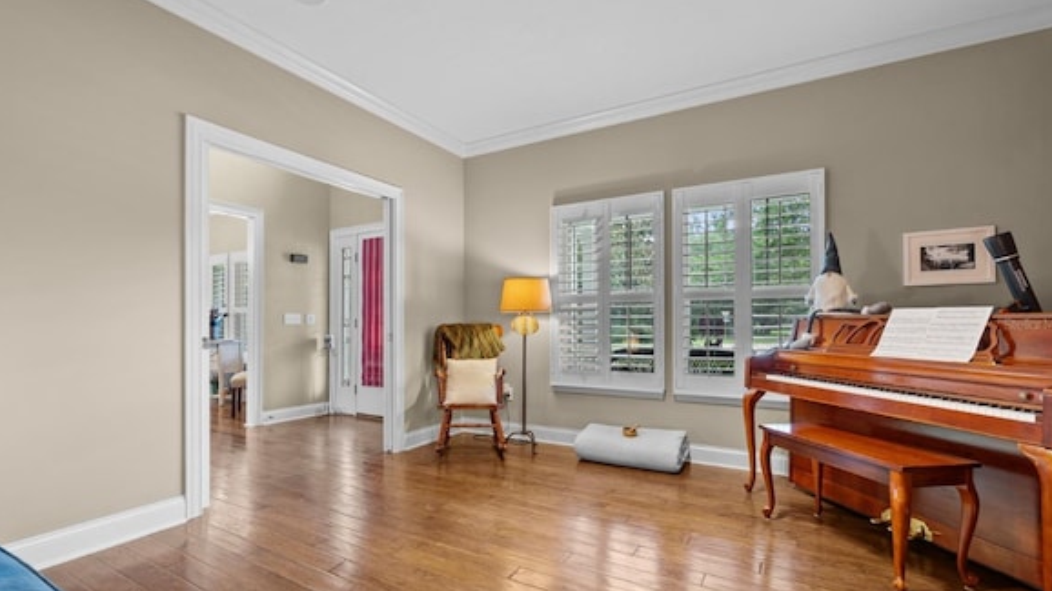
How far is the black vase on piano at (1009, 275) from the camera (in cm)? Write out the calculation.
Edges: (995, 232), (1029, 312)
True span ≈ 39.6 cm
Apparent span = √((1029 - 995)² + (312 - 232)²) = 87 px
Focal length ≈ 500 px
Depth = focal length · true span / apparent span = 500 · 39.6 / 87 = 227.6 cm
